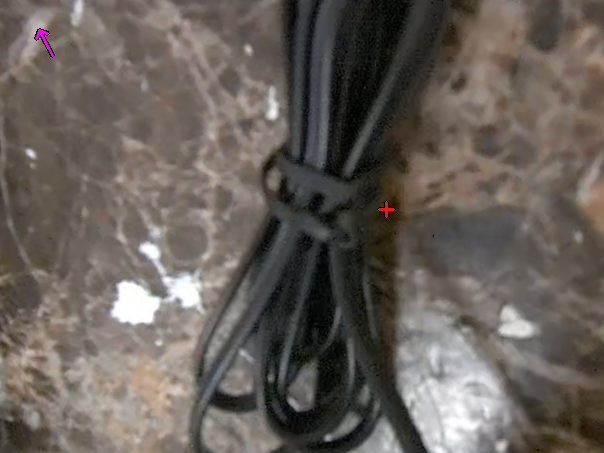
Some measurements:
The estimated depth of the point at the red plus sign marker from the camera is 8 cm.
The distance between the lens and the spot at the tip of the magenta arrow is 11 cm.
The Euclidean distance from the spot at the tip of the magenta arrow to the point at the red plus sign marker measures 7 cm.
